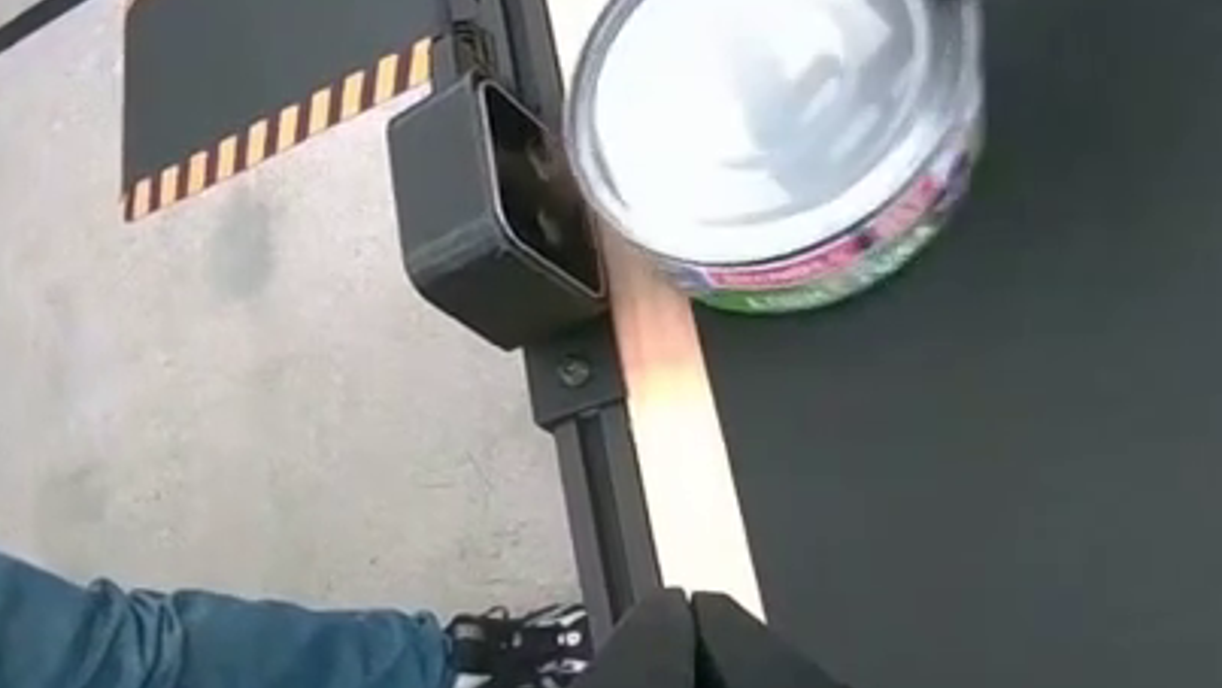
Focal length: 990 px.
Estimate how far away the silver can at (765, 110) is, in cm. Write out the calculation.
Actual size ≈ 8.6 cm
Edges: (568, 110), (980, 110)
Apparent size = 980 - 568 = 412 px
Distance from the camera = focal length × actual size / apparent size = 990 × 8.6 / 412 = 20.7 cm
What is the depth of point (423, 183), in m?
0.21
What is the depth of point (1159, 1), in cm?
20.2
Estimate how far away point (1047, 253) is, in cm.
20.0
